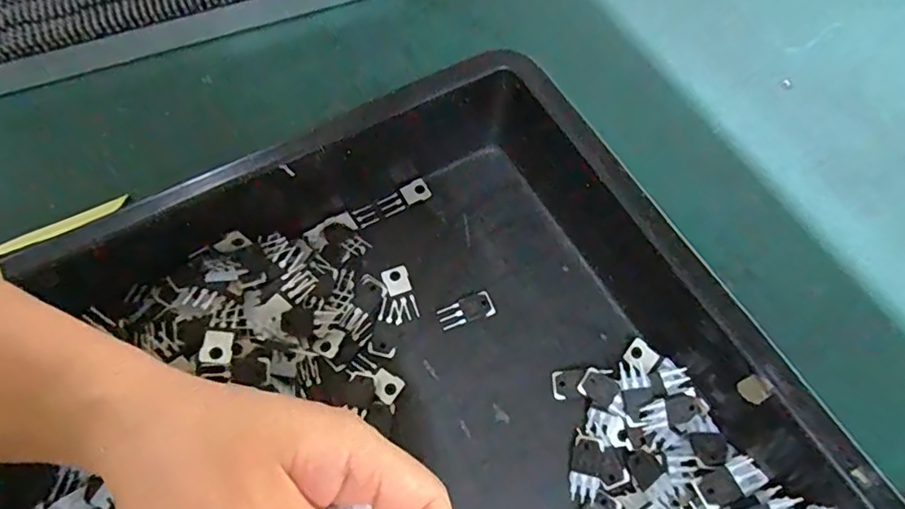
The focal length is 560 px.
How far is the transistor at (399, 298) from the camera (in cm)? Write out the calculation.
Edges: (399, 265), (399, 325)
Real size ≈ 3.6 cm
Apparent size = 325 − 265 = 60 px
Distance from the camera = focal length × real size / apparent size = 560 × 3.6 / 60 = 33.6 cm
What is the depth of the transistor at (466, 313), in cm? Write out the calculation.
Edges: (437, 319), (493, 301)
Real size ≈ 3.6 cm
Apparent size = √((493 − 437)² + (319 − 301)²) = 59 px
Distance from the camera = focal length × real size / apparent size = 560 × 3.6 / 59 = 34.2 cm
